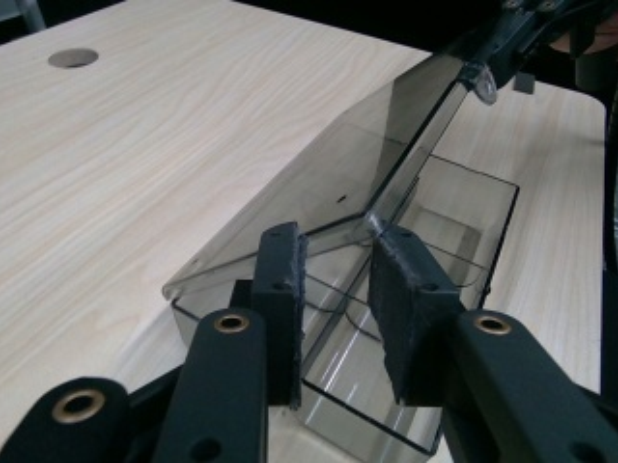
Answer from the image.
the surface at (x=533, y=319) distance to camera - 10.0 inches.
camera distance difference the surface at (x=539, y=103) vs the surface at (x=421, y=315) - 14.4 inches.
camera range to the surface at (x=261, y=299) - 3.0 inches.
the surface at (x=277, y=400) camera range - 3.1 inches.
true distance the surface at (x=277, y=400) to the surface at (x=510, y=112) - 16.9 inches.
